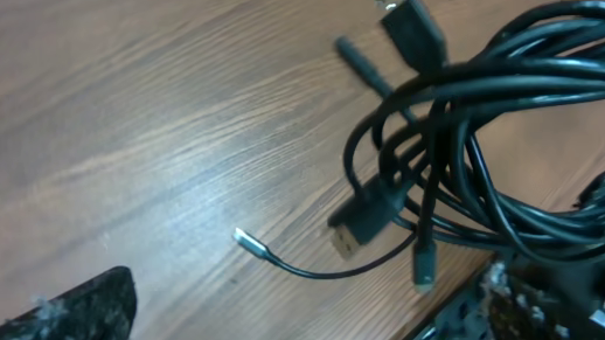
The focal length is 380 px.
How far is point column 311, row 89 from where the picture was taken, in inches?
20.6 inches

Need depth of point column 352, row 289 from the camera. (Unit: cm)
45.9 centimeters

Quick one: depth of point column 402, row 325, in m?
0.463 meters

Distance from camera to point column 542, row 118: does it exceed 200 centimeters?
no

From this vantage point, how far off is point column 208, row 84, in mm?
486 millimeters

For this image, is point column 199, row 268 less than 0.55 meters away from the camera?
yes

